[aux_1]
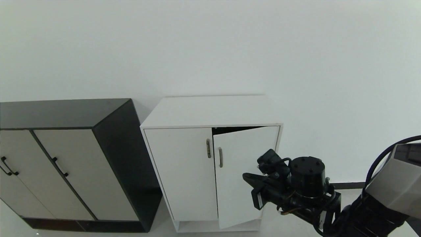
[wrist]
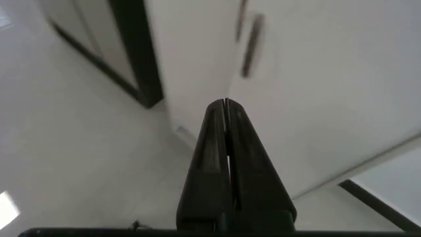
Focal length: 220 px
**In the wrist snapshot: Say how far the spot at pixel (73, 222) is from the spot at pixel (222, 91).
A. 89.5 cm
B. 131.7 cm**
A

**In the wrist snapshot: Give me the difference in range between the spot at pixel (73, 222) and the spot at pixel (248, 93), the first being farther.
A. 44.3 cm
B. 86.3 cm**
A

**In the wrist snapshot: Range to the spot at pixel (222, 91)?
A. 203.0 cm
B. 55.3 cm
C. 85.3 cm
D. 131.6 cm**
B

